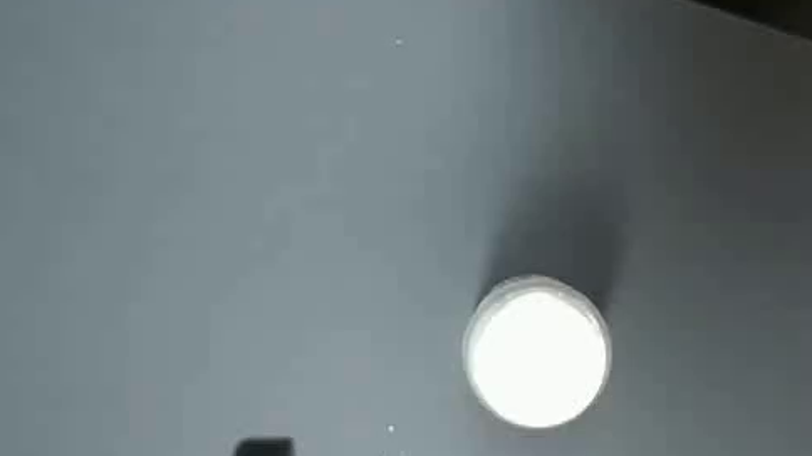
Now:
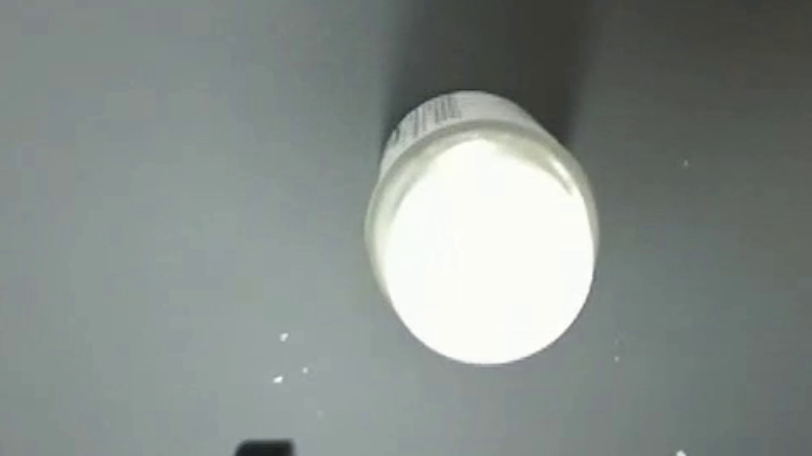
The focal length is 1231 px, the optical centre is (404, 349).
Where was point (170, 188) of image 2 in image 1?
[329, 314]
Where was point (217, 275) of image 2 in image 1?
[351, 378]
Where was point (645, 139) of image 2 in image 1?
[659, 319]
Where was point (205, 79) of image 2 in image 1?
[364, 244]
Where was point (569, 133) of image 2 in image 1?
[607, 308]
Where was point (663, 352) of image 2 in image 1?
out of view
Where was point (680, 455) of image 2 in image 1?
out of view
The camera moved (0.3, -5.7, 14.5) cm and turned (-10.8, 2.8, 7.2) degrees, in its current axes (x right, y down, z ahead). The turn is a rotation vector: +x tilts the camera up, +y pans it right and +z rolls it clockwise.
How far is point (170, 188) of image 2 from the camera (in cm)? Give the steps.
Same point in image 1: (329, 314)
Lens distortion: small
With the camera's turn undone = (329, 314) rotated by (10.8, -2.8, -7.2) degrees = (247, 92)
Parallax in y = 92 − 188 = -96 px
Pixels from centre = 92 − 349 = -257 px
Depth = (focal length × move down − pixels from centre × move ahead) / parallax = (1231 × (-5.7) − (-257) × 14.5) / (-96) = (-7016.7 − (-3726.5)) / (-96) = -3290.2 / (-96) = 34.3 cm
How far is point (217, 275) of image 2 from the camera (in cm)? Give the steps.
Same point in image 1: (351, 378)
Lens distortion: small
With the camera's turn undone = (351, 378) rotated by (10.8, -2.8, -7.2) degrees = (279, 155)
Parallax in y = 155 − 275 = -120 px
Pixels from centre = 155 − 349 = -194 px
Depth = (focal length × move down − pixels from centre × move ahead) / parallax = (1231 × (-5.7) − (-194) × 14.5) / (-120) = (-7016.7 − (-2813)) / (-120) = -4203.7 / (-120) = 35.0 cm
